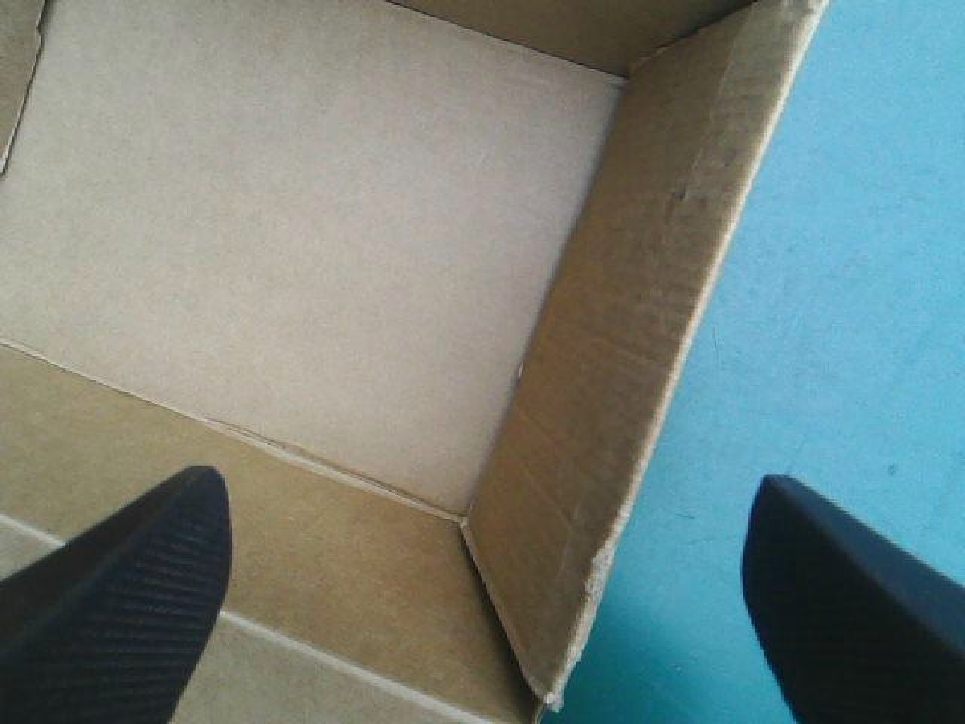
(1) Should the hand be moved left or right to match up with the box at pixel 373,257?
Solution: left
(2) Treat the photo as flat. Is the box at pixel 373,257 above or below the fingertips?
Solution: above
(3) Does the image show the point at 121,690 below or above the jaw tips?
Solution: below
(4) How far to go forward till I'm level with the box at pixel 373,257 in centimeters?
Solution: 17.0 cm
